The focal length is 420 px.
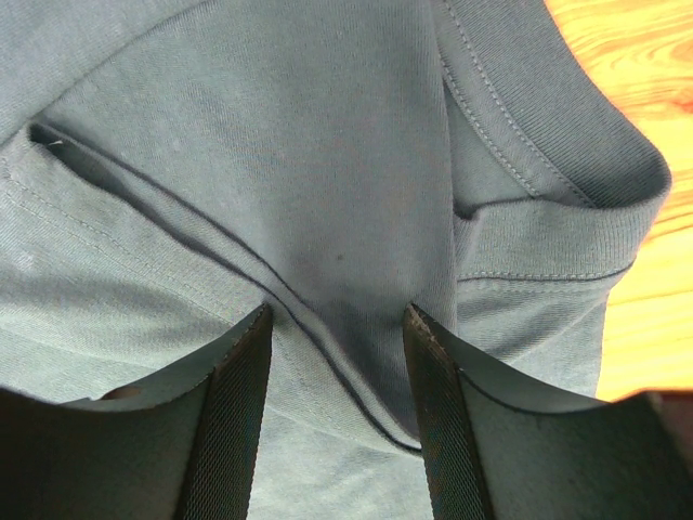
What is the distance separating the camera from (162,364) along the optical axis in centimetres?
16.0

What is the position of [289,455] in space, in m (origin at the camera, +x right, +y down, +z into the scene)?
(-0.024, 0.090, 0.190)

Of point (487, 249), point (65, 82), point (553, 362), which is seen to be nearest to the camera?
point (65, 82)

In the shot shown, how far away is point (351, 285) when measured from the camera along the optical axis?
0.146 meters

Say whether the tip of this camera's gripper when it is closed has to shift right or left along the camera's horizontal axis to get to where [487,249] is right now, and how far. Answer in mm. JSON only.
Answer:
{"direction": "right", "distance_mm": 50}

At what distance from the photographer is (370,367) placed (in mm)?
159

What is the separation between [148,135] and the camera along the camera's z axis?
124 millimetres

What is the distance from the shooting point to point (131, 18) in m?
0.107

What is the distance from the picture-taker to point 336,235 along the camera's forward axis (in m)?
0.139

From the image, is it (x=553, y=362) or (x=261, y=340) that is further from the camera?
(x=553, y=362)

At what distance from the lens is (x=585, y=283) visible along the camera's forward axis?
136 mm

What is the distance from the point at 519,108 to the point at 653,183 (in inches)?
1.77

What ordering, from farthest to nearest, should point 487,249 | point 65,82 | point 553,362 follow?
1. point 553,362
2. point 487,249
3. point 65,82

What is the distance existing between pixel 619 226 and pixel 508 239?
0.032m

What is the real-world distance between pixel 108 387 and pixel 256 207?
0.354 ft

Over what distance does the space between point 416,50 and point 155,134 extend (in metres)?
0.079

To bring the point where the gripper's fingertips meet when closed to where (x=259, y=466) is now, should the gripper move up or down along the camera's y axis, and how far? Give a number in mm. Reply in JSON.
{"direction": "down", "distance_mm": 77}

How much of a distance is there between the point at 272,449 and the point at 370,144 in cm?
14.2

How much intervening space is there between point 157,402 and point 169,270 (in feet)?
0.272

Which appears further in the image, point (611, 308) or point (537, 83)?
point (611, 308)

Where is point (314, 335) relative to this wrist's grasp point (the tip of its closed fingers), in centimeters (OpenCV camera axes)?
(-0.9, 0.8, 0.4)

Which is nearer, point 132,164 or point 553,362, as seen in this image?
point 132,164

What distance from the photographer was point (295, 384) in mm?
161

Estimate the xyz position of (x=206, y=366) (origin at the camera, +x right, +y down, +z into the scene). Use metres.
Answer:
(-0.029, 0.023, 0.089)

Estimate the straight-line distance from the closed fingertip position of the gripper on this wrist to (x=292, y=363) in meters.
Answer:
0.027

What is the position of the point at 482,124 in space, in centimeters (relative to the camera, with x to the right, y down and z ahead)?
(4.1, -3.9, 12.3)

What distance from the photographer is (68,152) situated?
0.124 m
